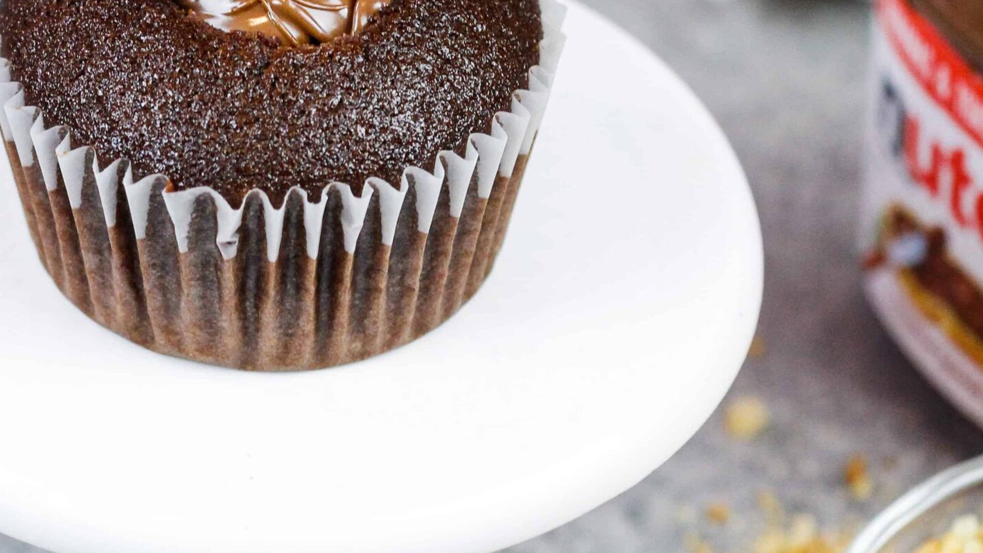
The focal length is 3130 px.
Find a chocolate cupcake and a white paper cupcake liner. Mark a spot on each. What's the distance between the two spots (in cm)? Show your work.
Chocolate cupcake: pixel (271, 92), depth ≈ 36.5 cm
White paper cupcake liner: pixel (262, 243), depth ≈ 37.0 cm
Offset in the image plane ≈ 1.7 cm
Depth offset = 37.0 - 36.5 = 0.5 cm
Distance = √(offset in the image plane² + depth offset²) = √(1.7² + 0.5²) = 1.8 cm
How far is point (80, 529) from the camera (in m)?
0.365
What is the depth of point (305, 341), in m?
0.381
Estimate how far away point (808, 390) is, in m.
0.526
